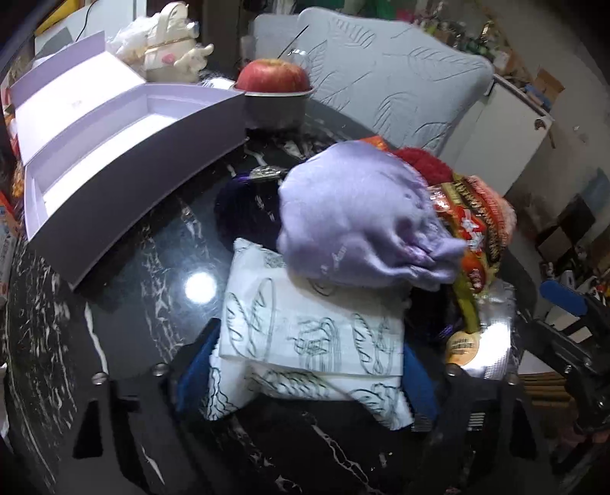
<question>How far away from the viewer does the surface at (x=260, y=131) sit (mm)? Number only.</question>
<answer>230</answer>
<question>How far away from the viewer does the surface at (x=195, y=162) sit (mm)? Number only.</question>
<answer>178</answer>
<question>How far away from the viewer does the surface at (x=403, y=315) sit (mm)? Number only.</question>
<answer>92</answer>
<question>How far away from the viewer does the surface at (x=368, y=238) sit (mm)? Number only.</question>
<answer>68</answer>
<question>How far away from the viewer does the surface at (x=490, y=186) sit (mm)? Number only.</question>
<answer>1064</answer>
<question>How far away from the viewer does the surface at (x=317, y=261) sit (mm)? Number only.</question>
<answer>76</answer>
